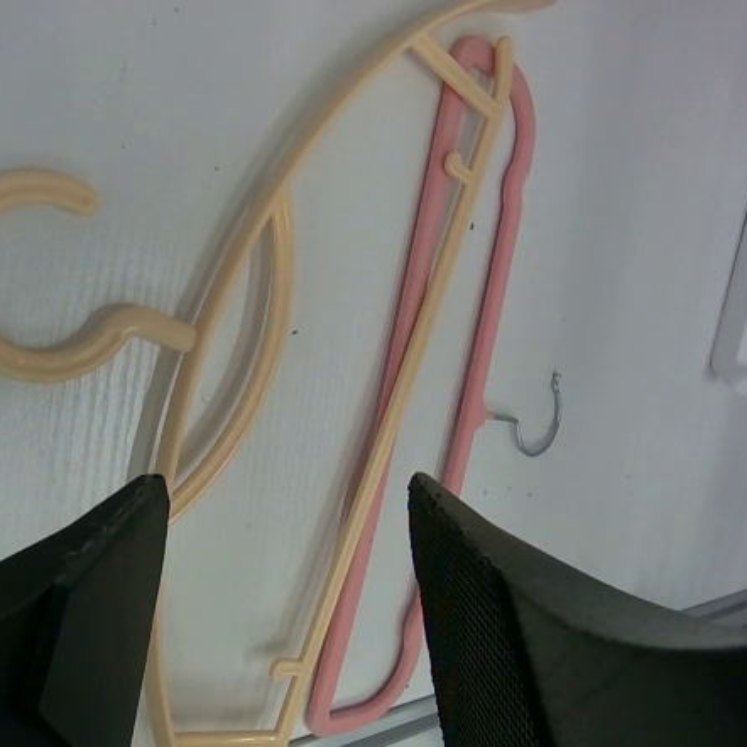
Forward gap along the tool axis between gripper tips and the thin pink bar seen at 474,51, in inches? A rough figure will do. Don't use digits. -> nine inches
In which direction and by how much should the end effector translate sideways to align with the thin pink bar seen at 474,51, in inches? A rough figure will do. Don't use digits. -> three inches right
